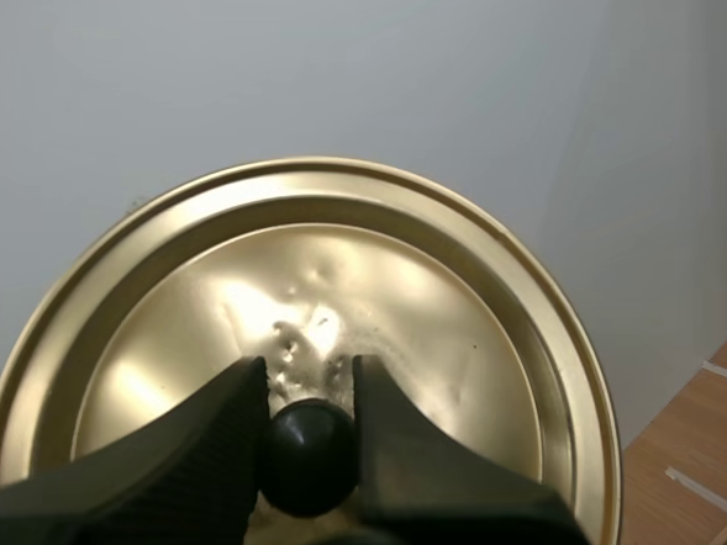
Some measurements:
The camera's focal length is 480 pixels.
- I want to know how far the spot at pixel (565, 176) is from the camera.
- 20.4 in
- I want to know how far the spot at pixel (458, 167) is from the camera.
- 18.4 in
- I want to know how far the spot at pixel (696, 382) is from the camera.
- 25.8 in
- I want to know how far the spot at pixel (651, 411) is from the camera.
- 25.6 in
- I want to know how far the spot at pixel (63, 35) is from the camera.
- 12.9 in
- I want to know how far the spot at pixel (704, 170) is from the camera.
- 23.5 in
